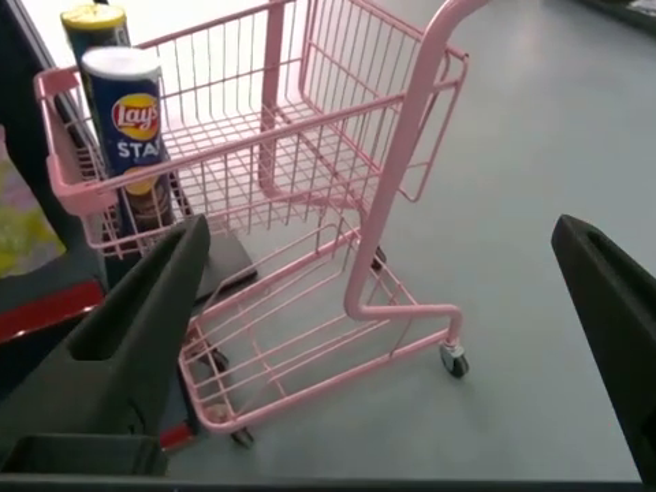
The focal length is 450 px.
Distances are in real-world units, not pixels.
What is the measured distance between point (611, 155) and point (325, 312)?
122.6 centimetres

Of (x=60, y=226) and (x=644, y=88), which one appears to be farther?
(x=644, y=88)

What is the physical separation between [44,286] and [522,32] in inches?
97.02

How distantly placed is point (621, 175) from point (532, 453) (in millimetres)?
1074

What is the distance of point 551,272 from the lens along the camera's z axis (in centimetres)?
124.3

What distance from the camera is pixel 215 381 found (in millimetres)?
1019

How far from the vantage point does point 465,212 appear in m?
1.406

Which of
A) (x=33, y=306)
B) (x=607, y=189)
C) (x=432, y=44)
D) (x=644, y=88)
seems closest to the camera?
(x=432, y=44)

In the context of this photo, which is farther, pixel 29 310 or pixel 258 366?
pixel 258 366

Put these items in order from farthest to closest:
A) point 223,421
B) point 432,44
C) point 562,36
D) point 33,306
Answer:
point 562,36 > point 223,421 > point 33,306 > point 432,44

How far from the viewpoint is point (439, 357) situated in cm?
108.0

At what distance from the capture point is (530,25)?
234.4cm

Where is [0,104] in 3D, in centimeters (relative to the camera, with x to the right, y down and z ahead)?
(-50.7, -22.0, 72.0)

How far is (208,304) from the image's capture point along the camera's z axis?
121.0cm

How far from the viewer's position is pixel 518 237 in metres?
1.334

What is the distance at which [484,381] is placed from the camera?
40.70 inches

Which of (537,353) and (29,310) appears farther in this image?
(537,353)

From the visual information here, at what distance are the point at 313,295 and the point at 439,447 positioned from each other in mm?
473

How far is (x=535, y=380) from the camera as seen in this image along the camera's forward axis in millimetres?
1030

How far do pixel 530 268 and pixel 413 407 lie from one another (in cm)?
54.3

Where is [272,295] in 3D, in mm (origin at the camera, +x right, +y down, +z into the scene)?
(-145, 133, 1199)

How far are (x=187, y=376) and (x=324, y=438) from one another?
12.50 inches

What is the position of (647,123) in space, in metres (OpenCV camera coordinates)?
(1.245, -0.477, 1.717)
